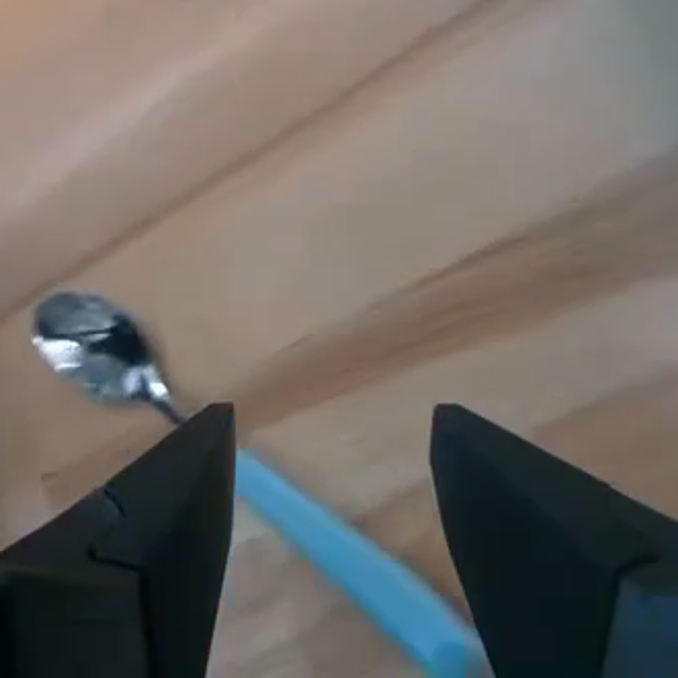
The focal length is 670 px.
* **in-plane offset from the gripper's centerline to the teal handle @ (x=412, y=613):** Right 2.4 cm / down 6.9 cm.
* **axial distance tip to the utensil:** 10.0 cm.
* **the utensil left/right from fingers:** Left 6.9 cm.
